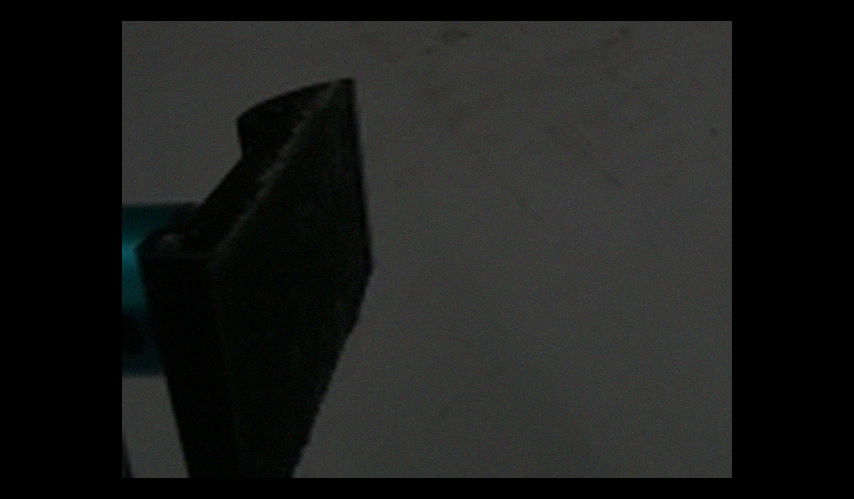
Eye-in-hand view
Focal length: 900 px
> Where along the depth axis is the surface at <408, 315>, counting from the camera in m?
0.202 m
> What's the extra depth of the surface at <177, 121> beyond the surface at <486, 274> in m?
0.045 m
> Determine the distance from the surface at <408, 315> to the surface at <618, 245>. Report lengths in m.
0.051 m
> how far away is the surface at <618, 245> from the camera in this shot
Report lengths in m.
0.208 m
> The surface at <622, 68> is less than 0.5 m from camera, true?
yep
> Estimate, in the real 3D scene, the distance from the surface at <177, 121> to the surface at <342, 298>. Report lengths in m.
0.161 m
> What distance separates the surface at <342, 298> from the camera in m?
0.107 m
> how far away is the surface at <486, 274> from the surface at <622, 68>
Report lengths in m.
0.083 m
